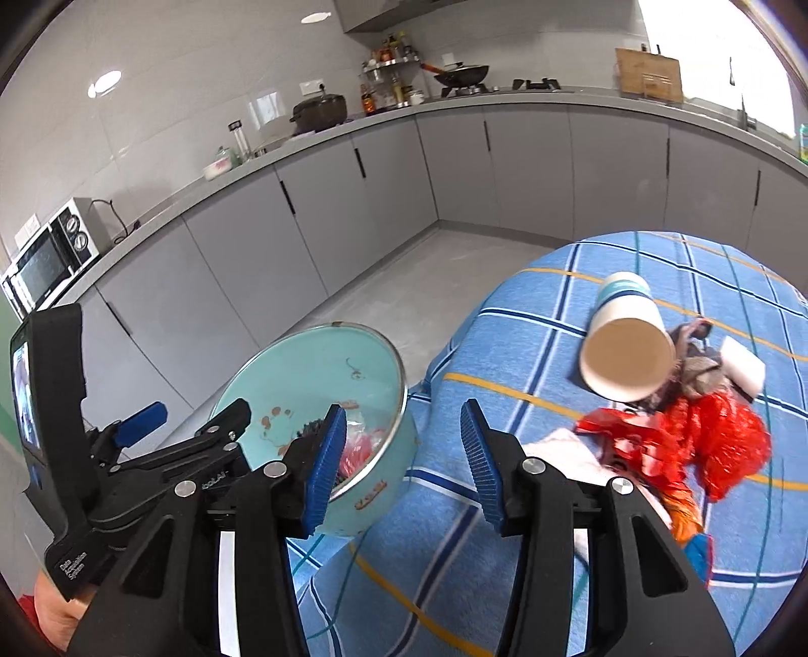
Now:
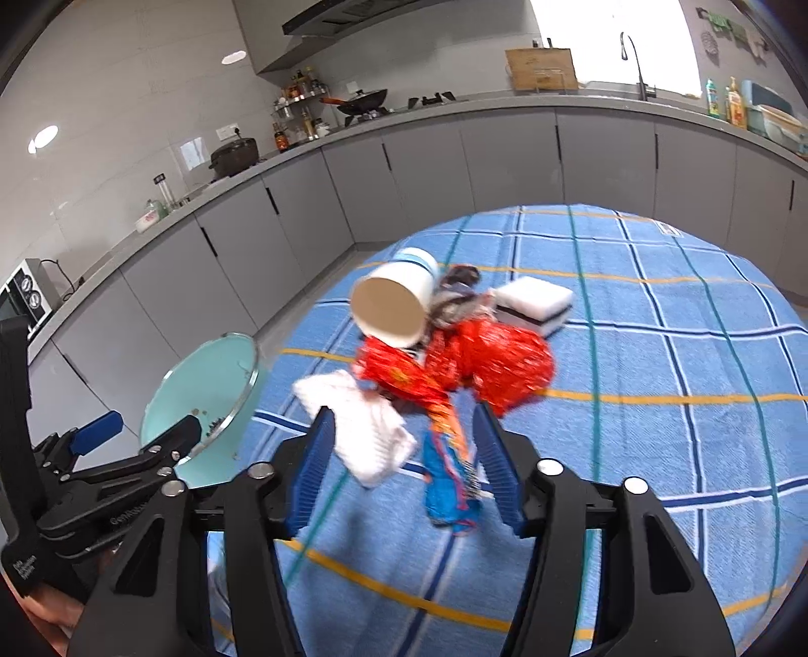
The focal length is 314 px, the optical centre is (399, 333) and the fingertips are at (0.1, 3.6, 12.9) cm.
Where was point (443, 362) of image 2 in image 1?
[681, 436]
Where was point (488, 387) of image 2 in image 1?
[717, 471]
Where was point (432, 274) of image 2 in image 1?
[662, 318]
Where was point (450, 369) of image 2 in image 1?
[688, 445]
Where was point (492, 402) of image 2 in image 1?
[715, 485]
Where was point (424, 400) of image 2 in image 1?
[670, 485]
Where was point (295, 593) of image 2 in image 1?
out of view
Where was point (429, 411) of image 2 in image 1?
[670, 496]
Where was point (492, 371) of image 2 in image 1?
[731, 457]
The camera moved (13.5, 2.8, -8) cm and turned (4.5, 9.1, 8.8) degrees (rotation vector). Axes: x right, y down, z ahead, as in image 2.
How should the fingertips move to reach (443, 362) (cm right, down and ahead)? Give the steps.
Match in image 1: (681, 436)
Lens distortion: too large to triangulate
Depth ≈ 23.0 cm
Right of the camera = (x − centre x) × depth ÷ focal length = (443 − 399) × 23.0 ÷ 314 = 3.2 cm
Down from the camera = (y − centre y) × depth ÷ focal length = (362 − 333) × 23.0 ÷ 314 = 2.1 cm
From the fingertips = (right, down, depth) − fingertips = (3.2, 2.1, 23.0) − (0.1, 3.6, 12.9) = (3.1, -1.5, 10.1) cm
Would closing now pinch that exact spot? no
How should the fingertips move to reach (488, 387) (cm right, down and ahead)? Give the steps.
Match in image 1: (717, 471)
Lens distortion: too large to triangulate
Depth ≈ 20.4 cm
Right of the camera ≈ 6.1 cm
Down from the camera ≈ 3.7 cm
From the fingertips = (right, down, depth) − fingertips = (6.1, 3.7, 20.4) − (0.1, 3.6, 12.9) = (6.0, 0.1, 7.5) cm
Would closing now pinch that exact spot? no
